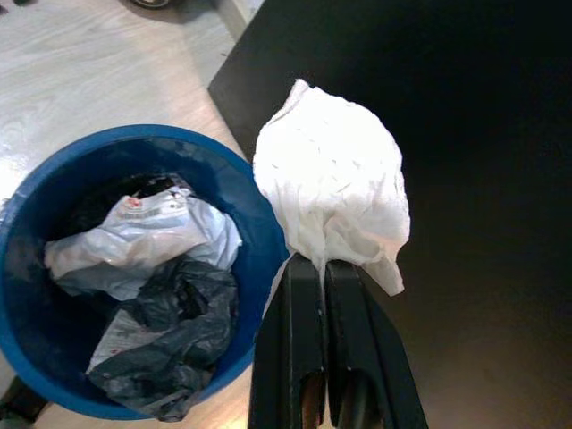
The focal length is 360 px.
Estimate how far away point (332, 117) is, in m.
0.124
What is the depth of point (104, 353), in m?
0.409
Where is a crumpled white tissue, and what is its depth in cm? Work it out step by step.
Pixel: (333, 183)
Edge pixels: (254, 178), (406, 193)
Size in pixels = sqrt((406 - 254)**2 + (193 - 178)**2) = 153 px
Real size ~ 5.0 cm
Depth = focal length * real size / size in pixels = 360 * 5.0 / 153 = 11.8 cm
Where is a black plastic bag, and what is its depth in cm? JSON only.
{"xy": [171, 334], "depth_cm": 43.6}
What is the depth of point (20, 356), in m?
0.319
